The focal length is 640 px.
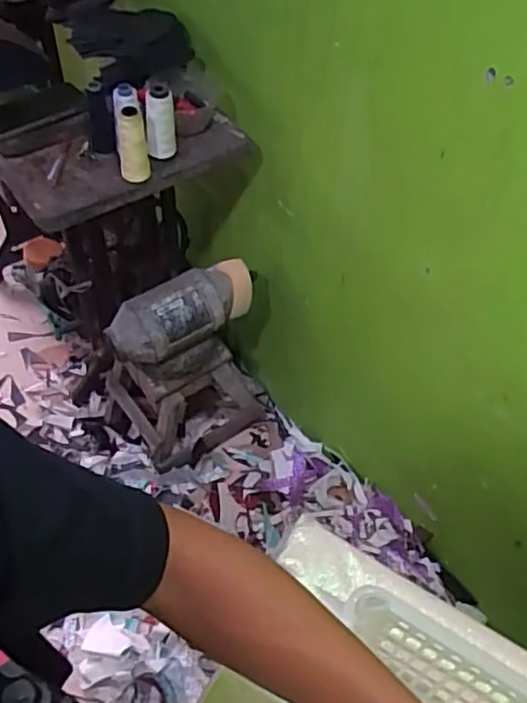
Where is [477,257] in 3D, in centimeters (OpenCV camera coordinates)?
(29.9, -13.0, 90.0)

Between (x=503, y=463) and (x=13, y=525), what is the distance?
0.834 meters

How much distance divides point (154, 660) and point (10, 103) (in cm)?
102.6

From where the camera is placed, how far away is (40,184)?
39.32 inches

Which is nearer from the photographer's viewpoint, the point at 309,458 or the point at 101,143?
the point at 101,143

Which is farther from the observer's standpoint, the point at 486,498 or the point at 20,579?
the point at 486,498

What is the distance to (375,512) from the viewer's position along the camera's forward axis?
4.339ft

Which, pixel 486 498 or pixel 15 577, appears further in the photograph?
pixel 486 498

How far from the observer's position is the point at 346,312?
128.5cm

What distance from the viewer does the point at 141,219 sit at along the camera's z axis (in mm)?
1596

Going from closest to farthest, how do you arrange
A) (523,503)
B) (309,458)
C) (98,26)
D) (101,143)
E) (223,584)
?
(223,584) < (523,503) < (101,143) < (98,26) < (309,458)

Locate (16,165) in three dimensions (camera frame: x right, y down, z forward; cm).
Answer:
(-39.3, -29.5, 103.2)

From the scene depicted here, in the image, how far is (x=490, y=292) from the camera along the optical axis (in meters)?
0.896

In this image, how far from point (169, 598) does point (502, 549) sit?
829mm

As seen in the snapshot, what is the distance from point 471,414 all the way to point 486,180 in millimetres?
362

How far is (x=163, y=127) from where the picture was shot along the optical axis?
1.019 metres

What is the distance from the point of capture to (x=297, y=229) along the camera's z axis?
1235 mm

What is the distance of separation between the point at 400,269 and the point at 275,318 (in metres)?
0.439

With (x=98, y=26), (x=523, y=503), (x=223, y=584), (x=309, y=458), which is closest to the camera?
(x=223, y=584)

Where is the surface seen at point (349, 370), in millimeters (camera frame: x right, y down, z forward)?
(182, 40, 1360)

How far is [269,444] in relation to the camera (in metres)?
1.533

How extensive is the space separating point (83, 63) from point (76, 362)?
2.338ft

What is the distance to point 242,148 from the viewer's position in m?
1.124
